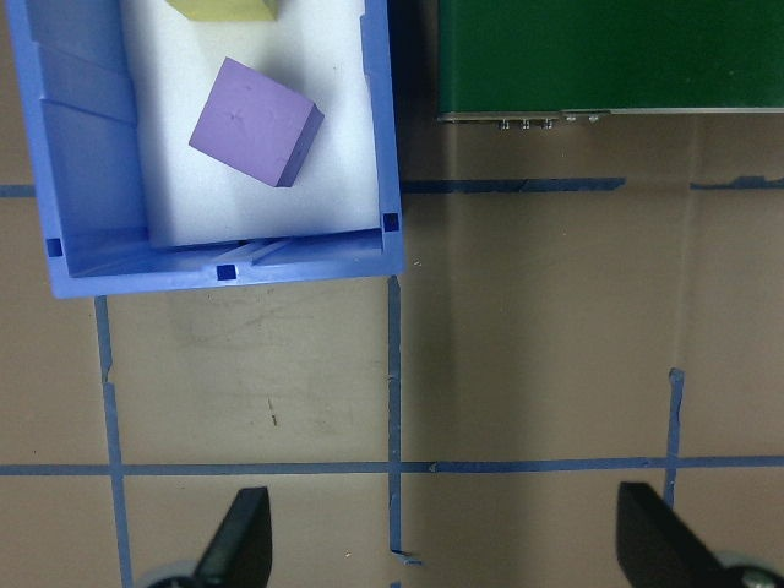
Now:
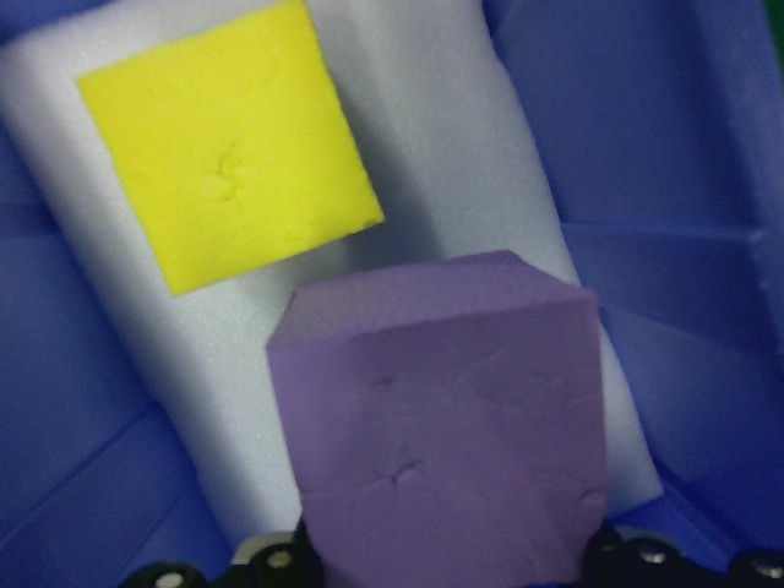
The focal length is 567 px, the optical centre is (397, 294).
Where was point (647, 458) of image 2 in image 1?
[376, 205]
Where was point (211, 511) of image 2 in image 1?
[138, 148]
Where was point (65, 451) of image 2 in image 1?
[81, 50]
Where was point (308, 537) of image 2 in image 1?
on the gripper
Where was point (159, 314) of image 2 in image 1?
[146, 28]
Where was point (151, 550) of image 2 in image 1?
[103, 125]
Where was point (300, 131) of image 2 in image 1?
out of view
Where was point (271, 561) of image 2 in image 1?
on the gripper
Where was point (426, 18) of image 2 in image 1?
out of view
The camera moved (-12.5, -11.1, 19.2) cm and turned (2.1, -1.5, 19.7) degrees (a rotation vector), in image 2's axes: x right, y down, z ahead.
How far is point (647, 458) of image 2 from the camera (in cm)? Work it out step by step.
Same point in image 1: (376, 205)
Lens distortion: small
Without the rotation = (376, 205) rotated by (-2.1, 1.5, -19.7) degrees = (366, 236)
Shift in x = 366 - 647 = -281 px
Pixels from centre = 366 - 397 = -31 px
Depth = (focal length · move right - pixels from centre · move ahead) / shift = (567 · (-12.5) - (-31) · 19.2) / (-281) = (-7087.5 - (-595.2)) / (-281) = -6492.3 / (-281) = 23.1 cm
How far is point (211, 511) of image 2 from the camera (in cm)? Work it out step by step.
Same point in image 1: (138, 148)
Lens distortion: small
Without the rotation = (138, 148) rotated by (-2.1, 1.5, -19.7) degrees = (127, 262)
Shift in y = 262 - 511 = -249 px
Pixels from centre = 262 - 294 = -32 px
Depth = (focal length · move down - pixels from centre · move ahead) / shift = (567 · (-11.1) - (-32) · 19.2) / (-249) = (-6293.7 - (-614.4)) / (-249) = -5679.3 / (-249) = 22.8 cm
